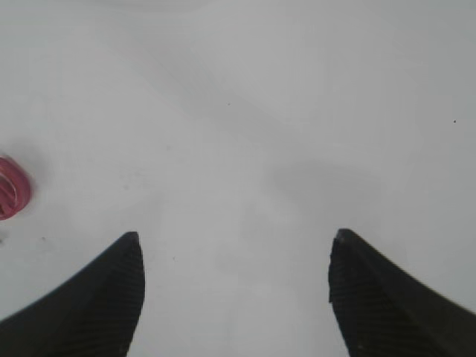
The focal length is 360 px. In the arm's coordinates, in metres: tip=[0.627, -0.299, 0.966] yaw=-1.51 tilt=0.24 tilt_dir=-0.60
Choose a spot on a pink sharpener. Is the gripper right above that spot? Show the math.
Pink sharpener: at (12, 188)
Spot straight below the gripper: (198, 146)
Error right in the image ≈ -0.130 m
Error up in the image ≈ -0.023 m
Image right, in the arm's axes = (cos(yaw), sin(yaw)) = (cos(-1.51), sin(-1.51)) = (0.061, -0.998)
Image up, in the arm's axes = (-sin(yaw), cos(yaw)) = (0.998, 0.061)
Move = error right · image right + error up · image up = -0.130 · (0.061, -0.998) + (-0.023) · (0.998, 0.061) = (-0.031, 0.128) m
New position = tip + move = (0.627, -0.299) + (-0.031, 0.128) = (0.596, -0.171) m
Length of the move = √((-0.031)² + 0.128²) = 0.132 m
Lined up (within 0.02 m)? 0.132 ≥ 0.02, so no
